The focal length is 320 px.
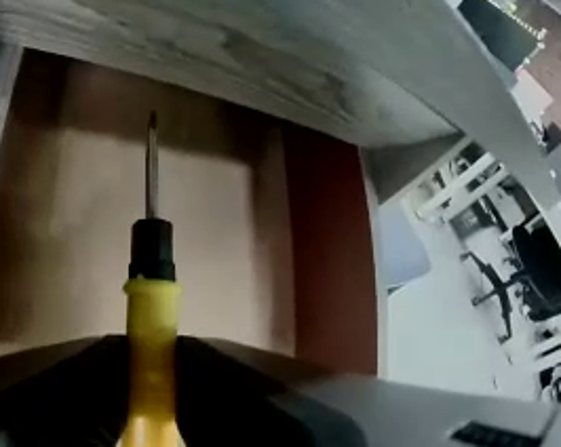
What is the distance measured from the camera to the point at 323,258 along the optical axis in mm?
208

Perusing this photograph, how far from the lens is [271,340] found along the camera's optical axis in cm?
20.2

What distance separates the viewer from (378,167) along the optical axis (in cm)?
20.1

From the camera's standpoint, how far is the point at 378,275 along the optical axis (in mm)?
187

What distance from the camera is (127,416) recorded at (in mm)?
94

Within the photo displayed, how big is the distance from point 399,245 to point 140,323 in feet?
2.377

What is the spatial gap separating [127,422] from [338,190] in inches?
6.51

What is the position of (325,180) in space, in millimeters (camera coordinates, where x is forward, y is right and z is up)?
(211, 29, 27)

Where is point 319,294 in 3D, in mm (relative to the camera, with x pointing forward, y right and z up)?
(208, 25, -44)

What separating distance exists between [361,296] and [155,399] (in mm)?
126

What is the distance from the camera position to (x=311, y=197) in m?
0.218

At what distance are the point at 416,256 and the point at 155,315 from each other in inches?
30.07

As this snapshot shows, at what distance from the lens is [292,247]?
0.738ft

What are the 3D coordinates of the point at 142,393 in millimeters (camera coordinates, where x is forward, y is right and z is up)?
(96, -42, -59)

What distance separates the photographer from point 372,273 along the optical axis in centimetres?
18.6

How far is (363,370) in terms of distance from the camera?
0.594 ft
